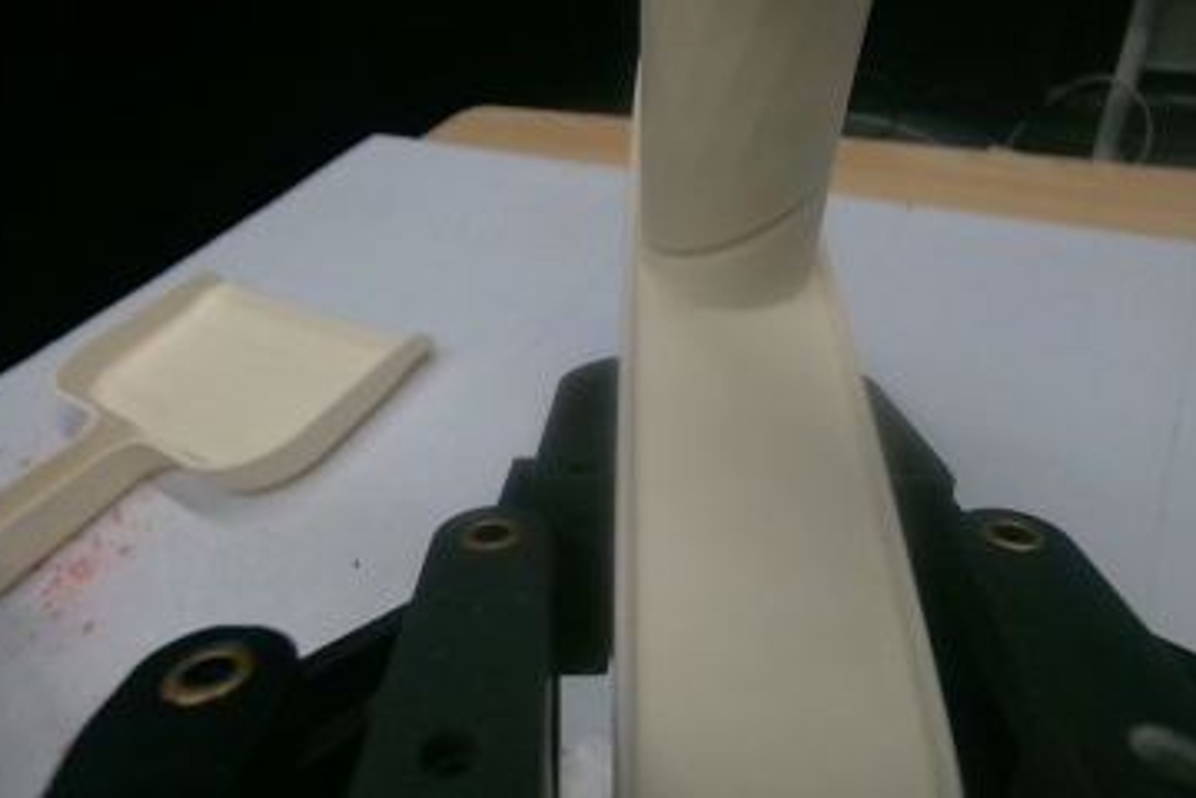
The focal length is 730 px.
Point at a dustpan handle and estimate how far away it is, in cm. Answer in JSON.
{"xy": [31, 517], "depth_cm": 26.9}
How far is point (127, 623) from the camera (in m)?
0.250
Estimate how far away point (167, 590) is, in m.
0.257
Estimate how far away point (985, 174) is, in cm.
39.0
